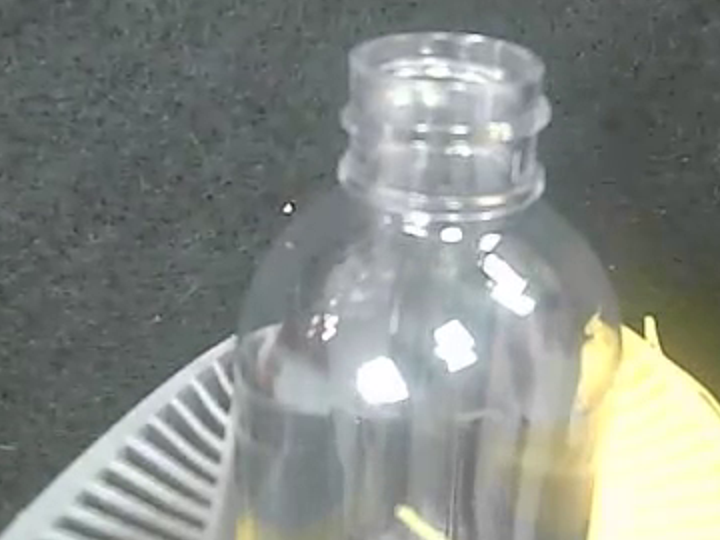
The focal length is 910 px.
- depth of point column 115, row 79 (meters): 0.147
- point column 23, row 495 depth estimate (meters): 0.166
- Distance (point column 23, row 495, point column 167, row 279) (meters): 0.048
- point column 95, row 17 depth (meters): 0.145
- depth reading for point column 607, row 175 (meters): 0.142
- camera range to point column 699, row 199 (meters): 0.141
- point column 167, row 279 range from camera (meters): 0.154
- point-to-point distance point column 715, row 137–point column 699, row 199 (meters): 0.010
